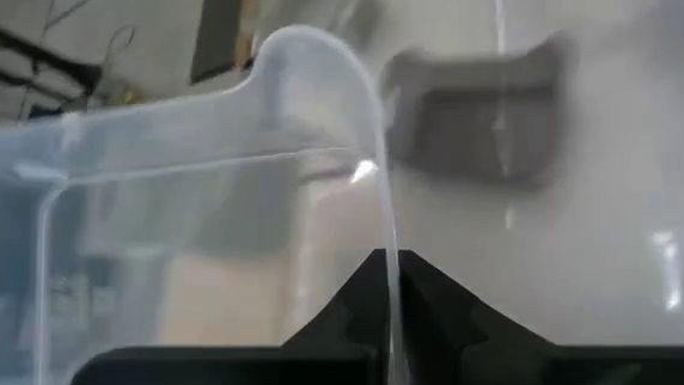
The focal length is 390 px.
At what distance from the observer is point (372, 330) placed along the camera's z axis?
0.062m

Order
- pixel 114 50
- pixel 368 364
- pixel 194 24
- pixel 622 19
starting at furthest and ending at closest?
1. pixel 114 50
2. pixel 194 24
3. pixel 622 19
4. pixel 368 364

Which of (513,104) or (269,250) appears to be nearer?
(269,250)

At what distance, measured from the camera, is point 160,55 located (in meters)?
2.804

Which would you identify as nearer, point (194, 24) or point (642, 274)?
point (642, 274)

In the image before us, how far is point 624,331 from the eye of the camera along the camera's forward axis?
1.109ft

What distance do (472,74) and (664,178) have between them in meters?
0.238

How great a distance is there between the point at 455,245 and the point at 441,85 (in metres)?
0.212

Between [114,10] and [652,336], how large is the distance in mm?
4245

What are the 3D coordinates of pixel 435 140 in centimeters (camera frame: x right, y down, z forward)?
(12.1, -6.7, 49.4)

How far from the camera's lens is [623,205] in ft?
1.187

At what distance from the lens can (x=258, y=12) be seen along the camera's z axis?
27.07 inches

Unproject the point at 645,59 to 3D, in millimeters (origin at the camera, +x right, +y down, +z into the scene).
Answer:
(309, -136, 380)

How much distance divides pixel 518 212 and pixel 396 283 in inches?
14.67

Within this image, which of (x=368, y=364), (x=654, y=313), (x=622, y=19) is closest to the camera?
(x=368, y=364)

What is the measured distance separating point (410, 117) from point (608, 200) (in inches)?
9.98

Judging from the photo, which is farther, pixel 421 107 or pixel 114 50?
pixel 114 50

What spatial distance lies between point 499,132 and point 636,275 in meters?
0.202

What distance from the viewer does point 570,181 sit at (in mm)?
393

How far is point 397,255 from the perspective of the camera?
0.102 meters

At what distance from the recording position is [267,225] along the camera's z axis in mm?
209

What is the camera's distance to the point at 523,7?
0.469 meters

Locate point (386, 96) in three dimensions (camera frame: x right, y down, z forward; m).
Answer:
(0.057, -0.122, 0.491)
